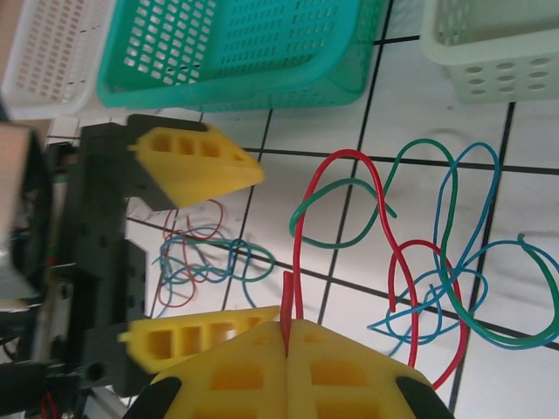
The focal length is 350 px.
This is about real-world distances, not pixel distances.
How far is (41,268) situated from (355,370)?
0.409 feet

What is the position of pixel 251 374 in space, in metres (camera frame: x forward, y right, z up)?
(0.070, -0.006, -0.033)

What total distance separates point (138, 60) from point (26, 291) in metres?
0.286

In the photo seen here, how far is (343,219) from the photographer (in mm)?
276

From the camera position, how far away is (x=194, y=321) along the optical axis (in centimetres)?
13.4

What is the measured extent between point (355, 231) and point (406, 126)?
0.089 metres

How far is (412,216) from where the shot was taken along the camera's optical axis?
0.247 meters

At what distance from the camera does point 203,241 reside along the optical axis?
1.148 ft

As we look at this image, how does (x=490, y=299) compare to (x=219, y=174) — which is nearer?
(x=219, y=174)

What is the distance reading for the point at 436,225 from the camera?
0.773ft

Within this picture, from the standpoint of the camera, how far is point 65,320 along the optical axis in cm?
13.7

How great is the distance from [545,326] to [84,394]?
1.563ft

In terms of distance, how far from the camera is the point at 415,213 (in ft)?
0.806

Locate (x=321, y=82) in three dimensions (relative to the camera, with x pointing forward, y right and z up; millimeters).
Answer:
(223, 28, 85)

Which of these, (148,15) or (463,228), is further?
(148,15)

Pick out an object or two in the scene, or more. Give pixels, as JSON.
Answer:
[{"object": "red cable", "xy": [349, 154]}]

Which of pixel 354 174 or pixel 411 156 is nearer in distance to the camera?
pixel 411 156

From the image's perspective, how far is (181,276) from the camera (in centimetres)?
36.5
